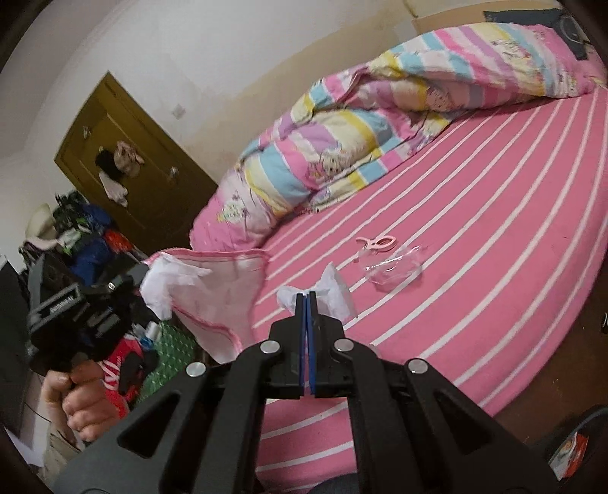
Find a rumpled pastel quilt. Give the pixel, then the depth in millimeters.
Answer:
(342, 144), 629 millimeters

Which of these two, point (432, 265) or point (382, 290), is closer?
point (432, 265)

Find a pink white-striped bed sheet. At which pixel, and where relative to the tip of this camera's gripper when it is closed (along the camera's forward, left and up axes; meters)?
(475, 236), offset (0.200, -0.296, 0.051)

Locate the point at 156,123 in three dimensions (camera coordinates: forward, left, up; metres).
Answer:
(1.306, 1.101, 0.896)

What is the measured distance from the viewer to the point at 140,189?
4.798 feet

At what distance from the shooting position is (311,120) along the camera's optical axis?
2.307ft

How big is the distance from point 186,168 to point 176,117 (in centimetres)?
40.9

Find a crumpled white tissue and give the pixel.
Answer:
(334,293)

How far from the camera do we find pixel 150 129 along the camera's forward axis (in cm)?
129.8

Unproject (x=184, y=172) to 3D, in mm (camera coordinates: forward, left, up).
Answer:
(1533, 908, 540)

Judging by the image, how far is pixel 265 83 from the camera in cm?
141.1

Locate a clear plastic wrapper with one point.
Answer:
(393, 266)

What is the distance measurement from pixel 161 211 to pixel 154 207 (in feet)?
0.219

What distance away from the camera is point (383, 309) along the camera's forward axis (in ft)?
1.212

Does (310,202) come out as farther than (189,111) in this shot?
No

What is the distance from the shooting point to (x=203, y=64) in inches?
47.24

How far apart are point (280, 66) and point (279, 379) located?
189.0cm

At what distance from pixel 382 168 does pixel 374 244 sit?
0.274 m

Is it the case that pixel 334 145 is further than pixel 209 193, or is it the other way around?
pixel 209 193

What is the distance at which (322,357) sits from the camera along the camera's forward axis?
3.10 inches

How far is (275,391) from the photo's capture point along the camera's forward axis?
6.7 centimetres
